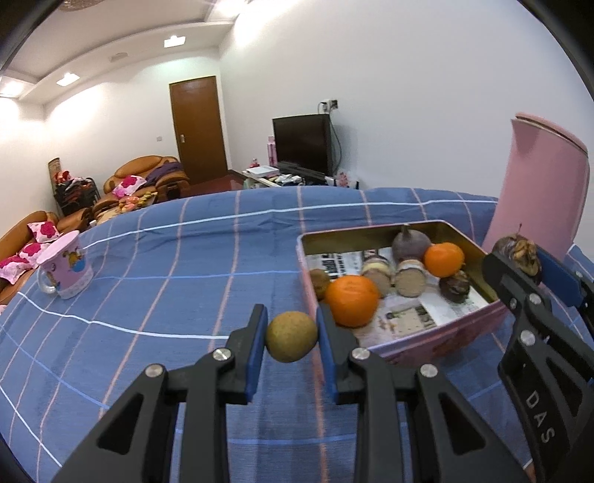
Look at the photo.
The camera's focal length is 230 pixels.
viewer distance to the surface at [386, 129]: 1094 mm
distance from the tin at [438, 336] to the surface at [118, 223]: 481 mm
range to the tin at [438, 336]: 122 mm
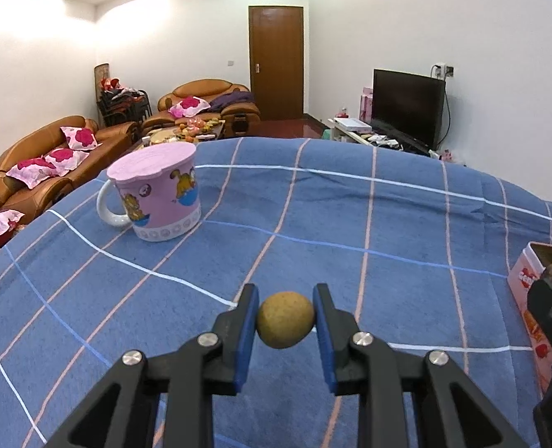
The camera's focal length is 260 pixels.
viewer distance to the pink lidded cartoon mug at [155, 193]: 220 mm
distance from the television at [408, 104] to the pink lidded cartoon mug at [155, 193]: 1702 mm
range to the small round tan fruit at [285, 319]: 97 mm
